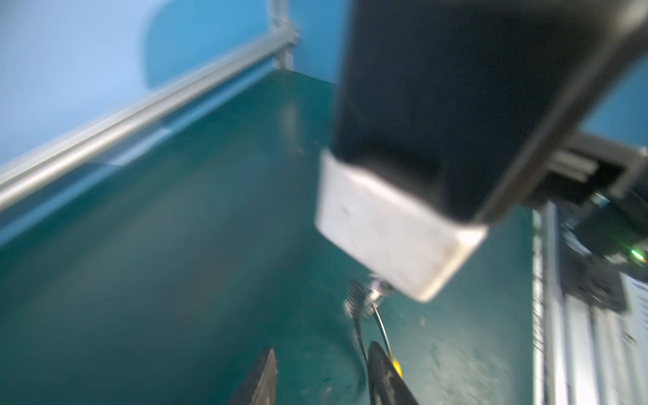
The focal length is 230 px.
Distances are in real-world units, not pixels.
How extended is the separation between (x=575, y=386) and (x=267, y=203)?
0.444 metres

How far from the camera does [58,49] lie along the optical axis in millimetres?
338

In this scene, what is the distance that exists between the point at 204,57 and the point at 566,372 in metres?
0.791

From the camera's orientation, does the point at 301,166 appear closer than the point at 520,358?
No

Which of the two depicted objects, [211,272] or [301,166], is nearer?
[211,272]

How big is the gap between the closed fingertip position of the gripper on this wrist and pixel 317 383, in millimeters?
190

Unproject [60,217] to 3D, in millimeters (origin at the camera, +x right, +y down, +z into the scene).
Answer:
(-415, -11, 366)

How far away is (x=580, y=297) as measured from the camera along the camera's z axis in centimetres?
30.2

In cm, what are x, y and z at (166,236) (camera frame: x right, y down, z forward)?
(-23.3, 1.7, 35.0)

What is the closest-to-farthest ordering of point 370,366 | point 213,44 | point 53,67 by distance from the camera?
point 370,366
point 53,67
point 213,44

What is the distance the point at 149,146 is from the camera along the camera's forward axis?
469 mm

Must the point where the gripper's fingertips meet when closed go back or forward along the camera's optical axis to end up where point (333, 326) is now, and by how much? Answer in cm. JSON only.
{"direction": "forward", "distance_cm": 18.7}

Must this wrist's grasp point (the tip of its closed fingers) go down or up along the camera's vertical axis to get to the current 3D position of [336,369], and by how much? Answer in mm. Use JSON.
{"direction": "down", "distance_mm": 102}

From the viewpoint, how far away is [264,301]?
297 millimetres

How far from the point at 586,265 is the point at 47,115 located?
822mm

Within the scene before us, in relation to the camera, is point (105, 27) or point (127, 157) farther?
point (127, 157)

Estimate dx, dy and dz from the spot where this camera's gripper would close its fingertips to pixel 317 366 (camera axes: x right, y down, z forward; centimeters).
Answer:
(0.0, 9.9, 16.3)

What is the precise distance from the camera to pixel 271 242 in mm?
345

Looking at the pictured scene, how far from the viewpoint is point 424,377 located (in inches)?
9.95

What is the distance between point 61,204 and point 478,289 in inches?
26.04

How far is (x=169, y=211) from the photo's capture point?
377 mm

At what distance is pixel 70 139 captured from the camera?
1.181 ft

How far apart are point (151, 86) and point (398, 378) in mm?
602

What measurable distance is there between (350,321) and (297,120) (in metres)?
0.425

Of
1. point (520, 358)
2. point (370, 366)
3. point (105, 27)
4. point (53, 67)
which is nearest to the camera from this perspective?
point (370, 366)

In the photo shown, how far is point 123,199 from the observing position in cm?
39.0

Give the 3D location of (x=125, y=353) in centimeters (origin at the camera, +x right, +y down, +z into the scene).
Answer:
(-22.2, 13.8, 26.1)
